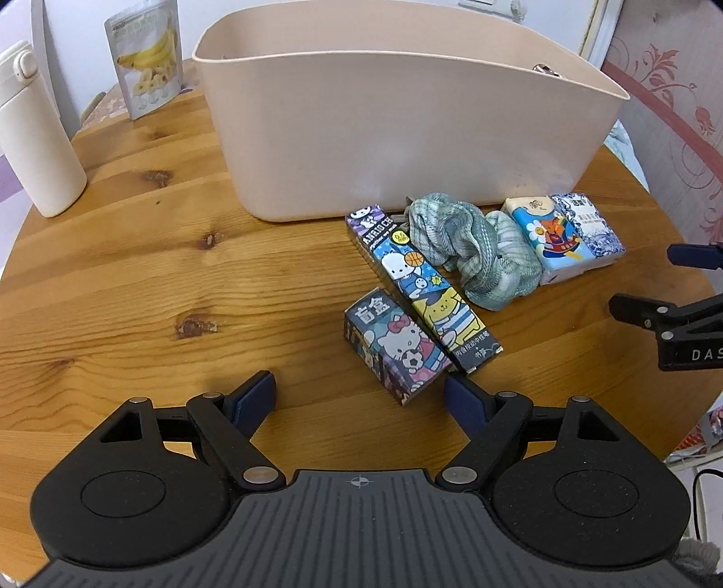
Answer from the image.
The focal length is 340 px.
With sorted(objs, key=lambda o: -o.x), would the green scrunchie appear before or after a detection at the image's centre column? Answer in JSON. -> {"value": "before"}
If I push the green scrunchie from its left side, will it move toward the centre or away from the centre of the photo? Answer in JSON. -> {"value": "away from the centre"}
